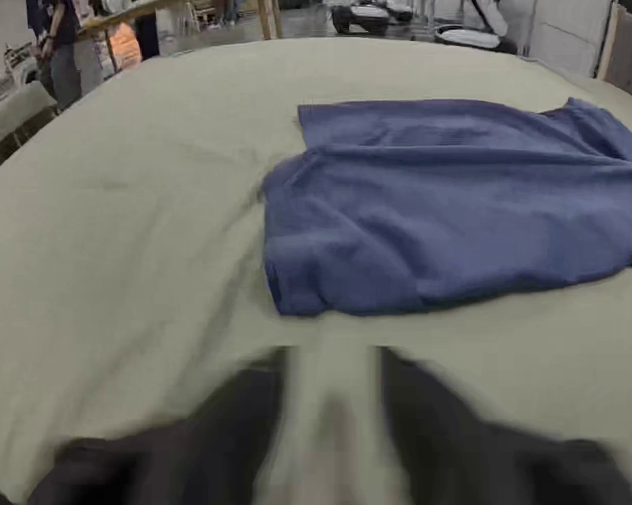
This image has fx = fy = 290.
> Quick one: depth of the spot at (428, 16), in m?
Approx. 3.007 m.
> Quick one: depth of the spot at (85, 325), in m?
Approx. 0.174 m.
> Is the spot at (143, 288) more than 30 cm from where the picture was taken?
Nope.
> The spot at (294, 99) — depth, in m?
Approx. 0.399 m.
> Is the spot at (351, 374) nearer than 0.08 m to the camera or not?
Nope.
